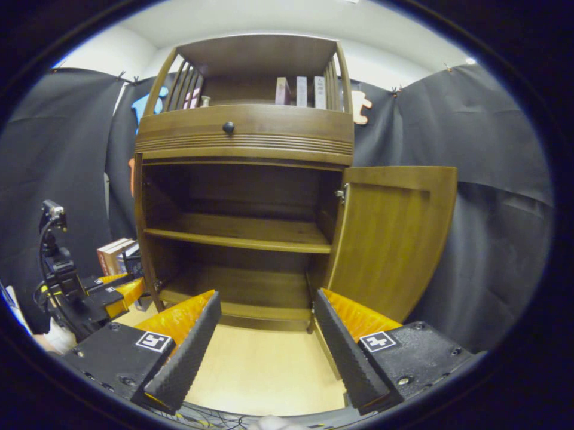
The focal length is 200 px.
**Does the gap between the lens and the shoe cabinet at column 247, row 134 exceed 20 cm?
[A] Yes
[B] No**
[A] Yes

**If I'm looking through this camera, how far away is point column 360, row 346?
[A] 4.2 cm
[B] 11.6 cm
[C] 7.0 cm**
[C] 7.0 cm

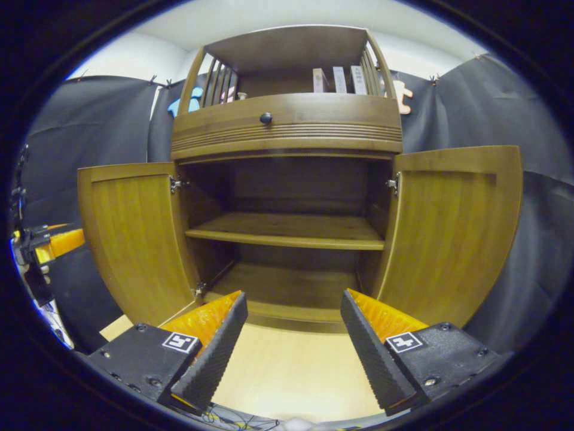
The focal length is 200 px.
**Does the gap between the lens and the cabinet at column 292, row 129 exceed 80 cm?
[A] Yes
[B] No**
[B] No

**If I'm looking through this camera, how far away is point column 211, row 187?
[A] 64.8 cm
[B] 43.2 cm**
[A] 64.8 cm

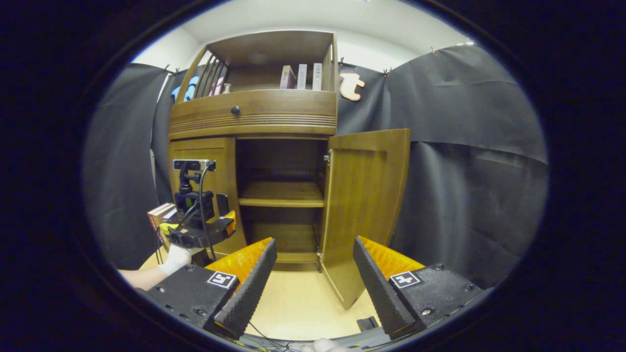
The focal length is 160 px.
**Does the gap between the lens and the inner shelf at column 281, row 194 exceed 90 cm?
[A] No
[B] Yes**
[A] No

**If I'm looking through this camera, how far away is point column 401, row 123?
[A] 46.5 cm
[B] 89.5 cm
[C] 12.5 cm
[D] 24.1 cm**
[B] 89.5 cm

